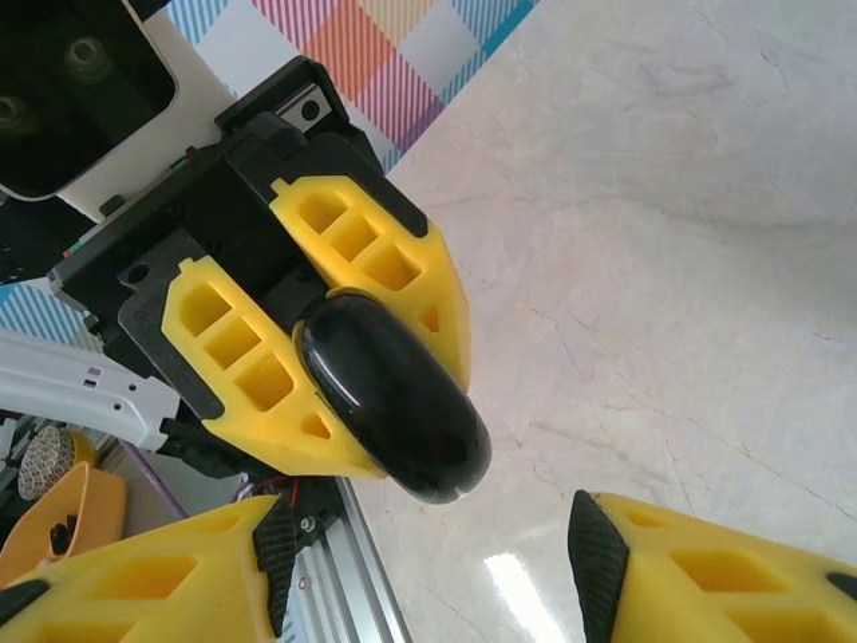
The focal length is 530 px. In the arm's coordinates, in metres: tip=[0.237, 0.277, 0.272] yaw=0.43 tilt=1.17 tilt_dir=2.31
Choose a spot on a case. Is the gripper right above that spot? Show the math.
Case: at (394, 399)
Where the gripper would land: (731, 626)
Error right in the image ≈ 0.001 m
Error up in the image ≈ 0.019 m
Image right, in the arm's axes = (cos(yaw), sin(yaw)) = (cos(0.43), sin(0.43)) = (0.909, 0.417)
Image up, in the arm's axes = (-sin(yaw), cos(yaw)) = (-0.417, 0.909)
Move = error right × image right + error up × image up = 0.001 × (0.909, 0.417) + 0.019 × (-0.417, 0.909) = (-0.007, 0.018) m
Goal = tip + move = (0.237, 0.277) + (-0.007, 0.018) = (0.230, 0.295) m
Length of the move = √((-0.007)² + 0.018²) = 0.019 m
Lined up (within 0.02 m)? 0.019 < 0.02, so yes
